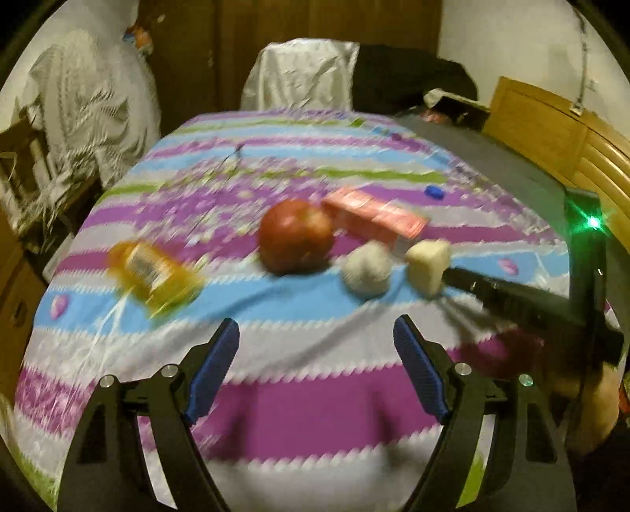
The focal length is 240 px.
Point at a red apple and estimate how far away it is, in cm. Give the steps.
Location: (296, 239)
Endpoints: (258, 238), (333, 235)
Size in the image = √((333 - 258)² + (238 - 235)²) = 75 px
Physical size ≈ 7.4 cm
Distance = focal length × physical size / size in the image = 240 × 7.4 / 75 = 23.7 cm
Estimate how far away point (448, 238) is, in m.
0.31
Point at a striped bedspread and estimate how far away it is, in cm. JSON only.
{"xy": [315, 420], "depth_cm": 13.5}
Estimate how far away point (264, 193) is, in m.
0.35
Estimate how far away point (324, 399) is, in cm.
14.7
